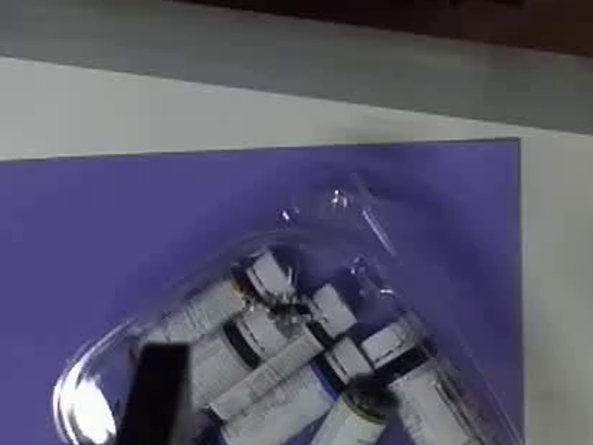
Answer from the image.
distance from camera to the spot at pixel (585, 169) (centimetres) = 49.2
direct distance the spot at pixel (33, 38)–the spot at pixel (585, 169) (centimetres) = 26.3
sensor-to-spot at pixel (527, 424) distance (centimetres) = 49.9
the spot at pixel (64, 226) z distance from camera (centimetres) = 48.6
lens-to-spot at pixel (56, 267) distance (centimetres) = 48.7
